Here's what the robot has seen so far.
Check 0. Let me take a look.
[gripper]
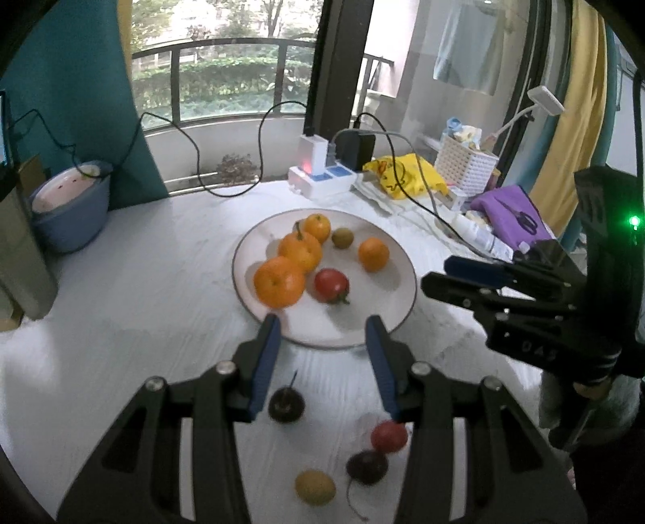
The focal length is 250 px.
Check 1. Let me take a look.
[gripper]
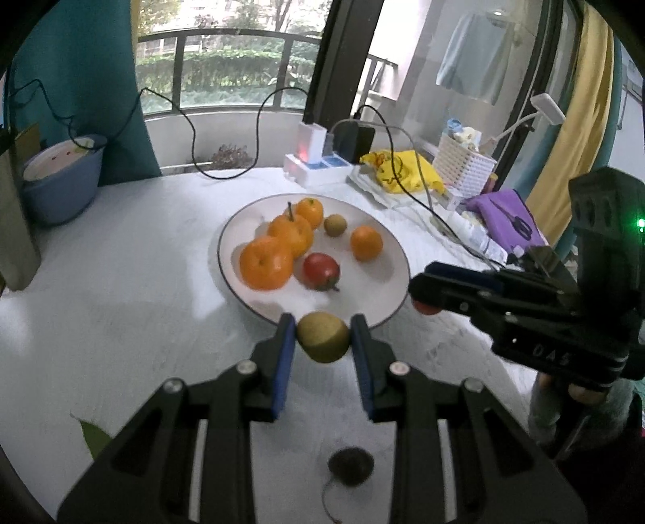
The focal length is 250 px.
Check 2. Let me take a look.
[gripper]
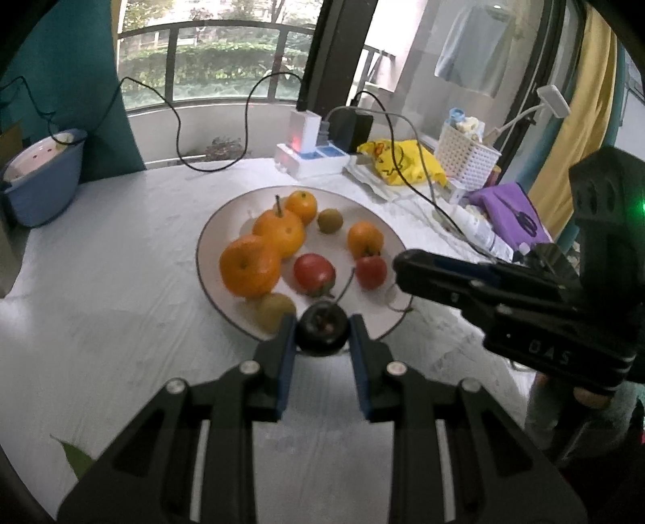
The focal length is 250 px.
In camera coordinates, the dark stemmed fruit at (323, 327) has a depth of 10.8 centimeters.
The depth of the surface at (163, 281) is 17.0 centimeters.
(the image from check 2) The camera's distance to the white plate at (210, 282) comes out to 15.3 centimeters.
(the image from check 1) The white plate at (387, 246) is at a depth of 25.5 centimeters.
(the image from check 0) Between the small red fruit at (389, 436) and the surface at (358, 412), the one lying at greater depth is the surface at (358, 412).
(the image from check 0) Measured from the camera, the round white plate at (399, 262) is 25.5 centimeters away.
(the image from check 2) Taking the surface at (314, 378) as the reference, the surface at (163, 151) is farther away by 118.1 centimeters.
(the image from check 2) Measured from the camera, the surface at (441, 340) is 19.1 centimeters away.
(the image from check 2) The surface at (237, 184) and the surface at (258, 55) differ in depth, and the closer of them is the surface at (237, 184).
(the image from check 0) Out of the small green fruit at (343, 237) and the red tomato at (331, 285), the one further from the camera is the small green fruit.
